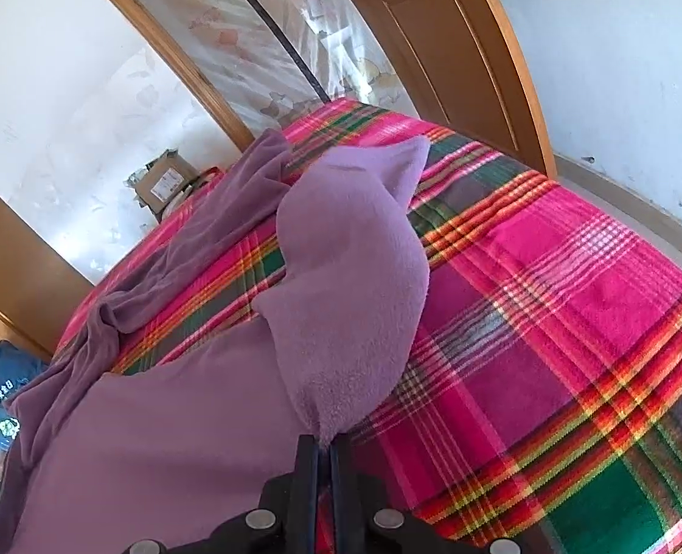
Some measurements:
**Question:** please estimate depth for the spot at pixel (558, 551)
[A] 40 millimeters
[B] 58 millimeters
[C] 84 millimeters
[D] 122 millimeters
**Answer:** [C] 84 millimeters

**Question:** How far away does the spot at pixel (437, 447) sit from the point where this was shot?
[A] 138 millimeters
[B] 81 millimeters
**Answer:** [A] 138 millimeters

**Question:** Work out whether the spot at pixel (598, 334) or the spot at pixel (199, 314) is the more distant one.
[A] the spot at pixel (598, 334)
[B] the spot at pixel (199, 314)
**Answer:** [B] the spot at pixel (199, 314)

**Question:** Checking: how far is the spot at pixel (594, 292) from my camera right now?
[A] 593 millimeters
[B] 1188 millimeters
[C] 148 millimeters
[D] 297 millimeters
**Answer:** [C] 148 millimeters

**Question:** Tell me the distance between the camera and the spot at pixel (470, 297).
[A] 93 millimeters
[B] 186 millimeters
[C] 371 millimeters
**Answer:** [B] 186 millimeters

**Question:** What distance separates the spot at pixel (253, 59) from the camera?
[A] 3133 millimeters
[B] 2179 millimeters
[C] 1054 millimeters
[D] 1515 millimeters
**Answer:** [D] 1515 millimeters

